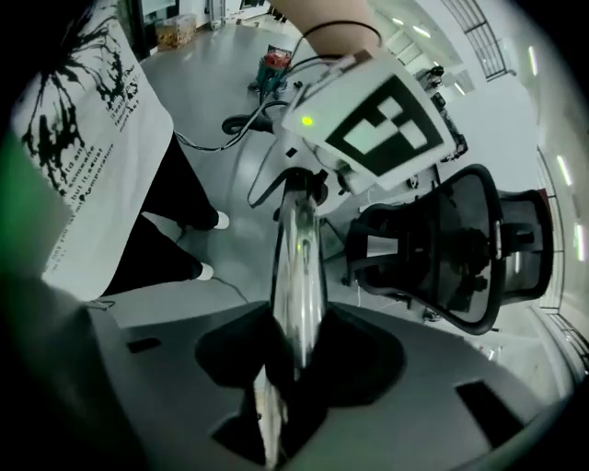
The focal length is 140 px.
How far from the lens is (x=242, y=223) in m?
0.97

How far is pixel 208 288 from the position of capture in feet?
2.76

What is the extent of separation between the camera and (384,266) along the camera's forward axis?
629 mm

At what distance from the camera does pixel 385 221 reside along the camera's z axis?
2.170ft

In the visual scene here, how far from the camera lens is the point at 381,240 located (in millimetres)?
581

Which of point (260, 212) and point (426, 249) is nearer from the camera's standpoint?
point (426, 249)

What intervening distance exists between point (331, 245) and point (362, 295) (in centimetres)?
68.7

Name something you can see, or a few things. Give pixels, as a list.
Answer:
- tube [296,267]

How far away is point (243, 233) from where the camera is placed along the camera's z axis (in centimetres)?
96.3

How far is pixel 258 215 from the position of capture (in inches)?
40.00

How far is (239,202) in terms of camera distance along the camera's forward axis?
97.0cm

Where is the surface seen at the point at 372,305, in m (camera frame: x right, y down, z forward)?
(0.827, 0.836, 1.391)

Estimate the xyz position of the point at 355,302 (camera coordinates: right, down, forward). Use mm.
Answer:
(571, 712, 1296)

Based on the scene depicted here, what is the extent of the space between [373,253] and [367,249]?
0.04 meters

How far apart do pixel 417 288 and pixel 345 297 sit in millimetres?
908

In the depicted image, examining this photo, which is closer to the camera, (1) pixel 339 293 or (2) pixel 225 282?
(2) pixel 225 282

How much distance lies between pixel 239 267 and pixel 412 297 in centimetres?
101.3

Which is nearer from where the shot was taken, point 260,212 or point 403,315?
point 260,212
